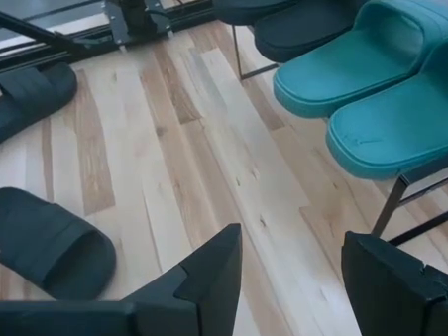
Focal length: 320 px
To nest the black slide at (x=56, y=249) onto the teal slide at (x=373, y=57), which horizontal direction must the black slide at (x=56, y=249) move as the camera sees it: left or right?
right
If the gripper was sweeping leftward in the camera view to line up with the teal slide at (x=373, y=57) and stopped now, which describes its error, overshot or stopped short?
overshot
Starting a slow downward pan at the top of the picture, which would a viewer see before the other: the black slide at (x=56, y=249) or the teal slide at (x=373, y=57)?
the teal slide
